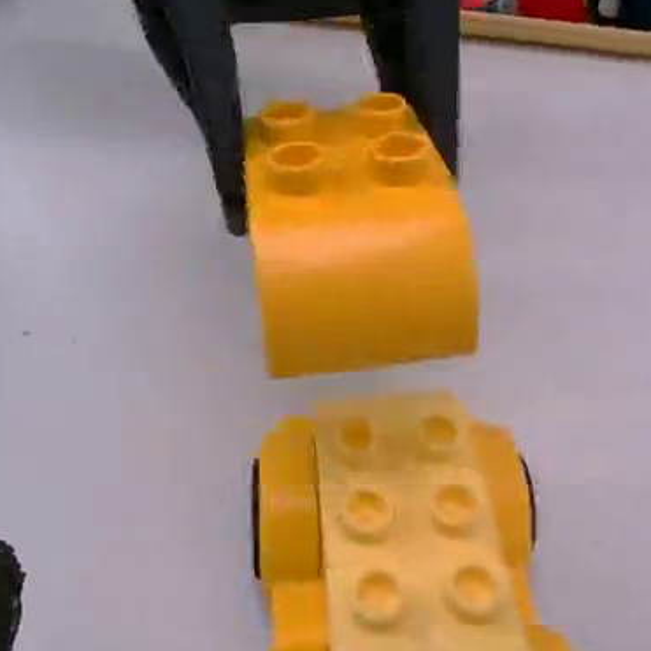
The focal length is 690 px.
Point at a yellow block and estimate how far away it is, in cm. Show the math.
Position in the image: (367, 271)
Edge pixels: (252, 243), (466, 219)
Size in the image = sqrt((466 - 252)**2 + (243 - 219)**2) = 215 px
True size ~ 3.1 cm
Depth = focal length * true size / size in the image = 690 * 3.1 / 215 = 9.9 cm
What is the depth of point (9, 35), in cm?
36.2
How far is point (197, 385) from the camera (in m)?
0.198
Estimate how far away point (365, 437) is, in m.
0.138
